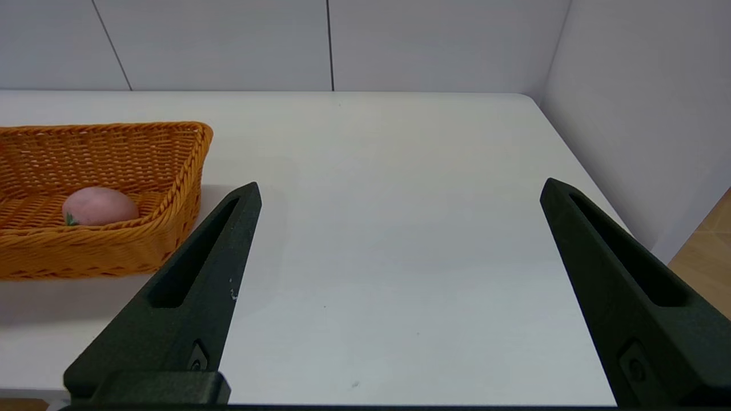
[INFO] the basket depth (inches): 10.7
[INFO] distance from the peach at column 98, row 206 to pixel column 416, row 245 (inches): 11.8
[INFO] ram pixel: Not in this picture
